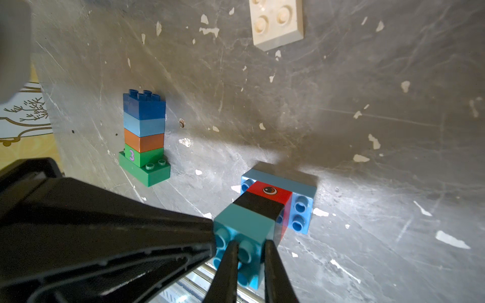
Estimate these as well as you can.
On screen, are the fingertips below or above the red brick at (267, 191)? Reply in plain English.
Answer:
In the camera image, the fingertips are below the red brick at (267, 191).
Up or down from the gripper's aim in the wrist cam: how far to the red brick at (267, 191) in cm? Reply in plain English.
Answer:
You need 0.9 cm up.
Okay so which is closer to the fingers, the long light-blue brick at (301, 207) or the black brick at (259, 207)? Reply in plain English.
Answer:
It's the black brick that's closer.
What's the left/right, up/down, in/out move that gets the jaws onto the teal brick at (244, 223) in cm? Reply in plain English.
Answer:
The move is 0.2 cm left, 1.5 cm up and 0.4 cm forward.
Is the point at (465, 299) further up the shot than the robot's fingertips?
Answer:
No.
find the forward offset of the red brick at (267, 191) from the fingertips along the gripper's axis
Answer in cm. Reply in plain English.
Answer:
3.6 cm forward.
